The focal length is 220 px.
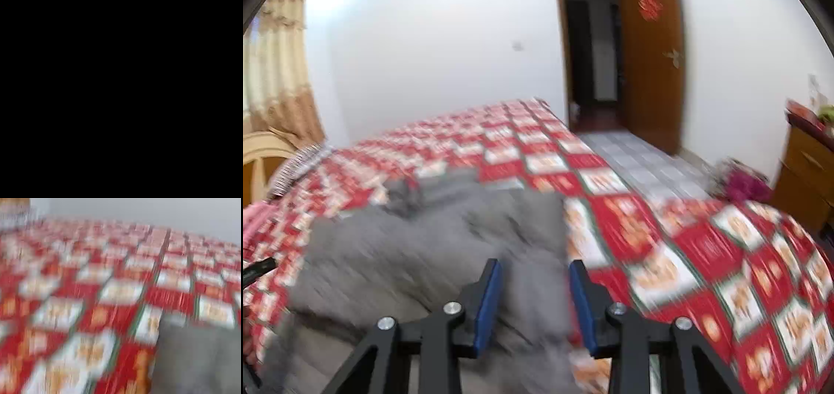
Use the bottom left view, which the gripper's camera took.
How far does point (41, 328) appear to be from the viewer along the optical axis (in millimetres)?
315

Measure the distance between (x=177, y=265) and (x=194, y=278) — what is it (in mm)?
82

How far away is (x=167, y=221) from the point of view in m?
1.922

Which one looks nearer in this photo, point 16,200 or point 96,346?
point 96,346

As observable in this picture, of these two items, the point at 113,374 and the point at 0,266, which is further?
the point at 0,266

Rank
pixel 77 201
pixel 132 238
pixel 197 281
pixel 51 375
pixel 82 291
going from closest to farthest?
pixel 51 375 → pixel 82 291 → pixel 197 281 → pixel 132 238 → pixel 77 201

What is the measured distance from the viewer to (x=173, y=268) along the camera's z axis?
1.867 feet

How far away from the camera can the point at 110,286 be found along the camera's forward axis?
1.456 ft

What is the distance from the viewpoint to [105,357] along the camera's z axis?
26.5cm

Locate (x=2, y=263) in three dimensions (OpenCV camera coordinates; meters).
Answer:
(-0.347, -0.115, 0.577)

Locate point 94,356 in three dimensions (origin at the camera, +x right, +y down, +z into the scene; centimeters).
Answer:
(-3.3, 7.6, 26.4)

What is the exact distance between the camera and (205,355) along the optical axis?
0.785 feet

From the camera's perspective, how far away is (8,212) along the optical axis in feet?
3.728

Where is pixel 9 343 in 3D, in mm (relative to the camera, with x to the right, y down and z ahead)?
(-163, 62, 283)

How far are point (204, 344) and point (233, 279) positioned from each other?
39.3 centimetres

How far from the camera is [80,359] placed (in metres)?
0.258

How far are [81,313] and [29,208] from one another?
129.5 cm

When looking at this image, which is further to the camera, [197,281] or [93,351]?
[197,281]

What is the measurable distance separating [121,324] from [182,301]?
0.473 ft

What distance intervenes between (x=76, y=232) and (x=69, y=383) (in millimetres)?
813

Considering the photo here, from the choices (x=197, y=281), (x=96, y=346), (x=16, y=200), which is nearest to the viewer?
(x=96, y=346)

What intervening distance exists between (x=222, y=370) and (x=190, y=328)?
7.8cm

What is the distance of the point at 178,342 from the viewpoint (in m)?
0.258
